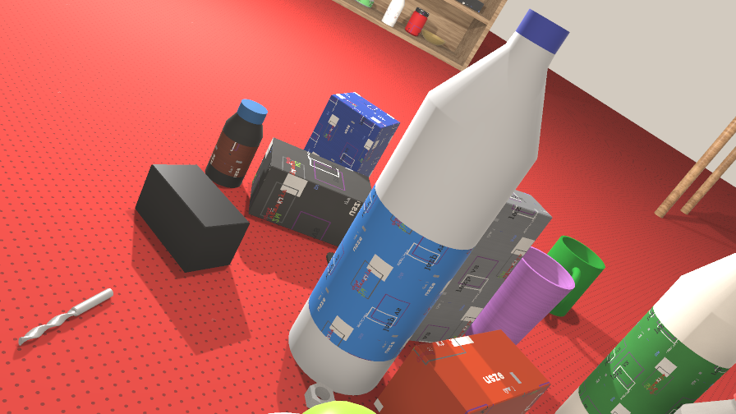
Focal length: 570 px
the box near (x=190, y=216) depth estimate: 47.0 cm
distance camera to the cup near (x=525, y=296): 55.7 cm
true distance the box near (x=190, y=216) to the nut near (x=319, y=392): 17.6 cm
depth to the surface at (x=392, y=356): 45.0 cm
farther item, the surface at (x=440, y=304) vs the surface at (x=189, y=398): the surface at (x=440, y=304)
